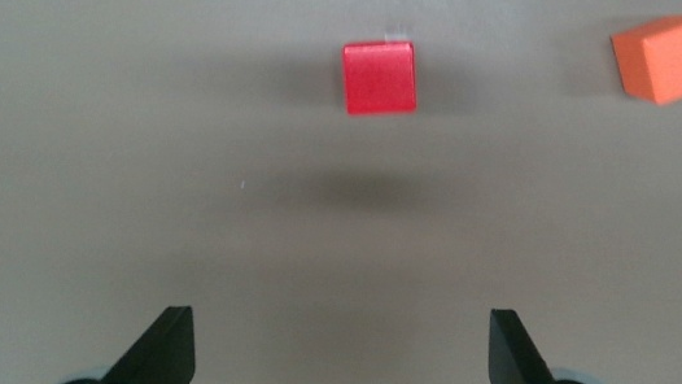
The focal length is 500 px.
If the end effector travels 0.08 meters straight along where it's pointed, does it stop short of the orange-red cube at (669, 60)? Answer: Yes.
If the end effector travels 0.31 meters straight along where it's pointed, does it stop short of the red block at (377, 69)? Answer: No.
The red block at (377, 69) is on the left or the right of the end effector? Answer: It's right for the red block at (377, 69).
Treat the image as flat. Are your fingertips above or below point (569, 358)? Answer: The fingertips appear above point (569, 358) in the image.
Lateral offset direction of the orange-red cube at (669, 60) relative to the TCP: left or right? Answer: My answer: right.
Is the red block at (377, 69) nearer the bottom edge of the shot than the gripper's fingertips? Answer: No.
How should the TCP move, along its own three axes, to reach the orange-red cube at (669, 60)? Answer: Move 0.219 meters to the right, 0.095 meters up and 0.199 meters forward.
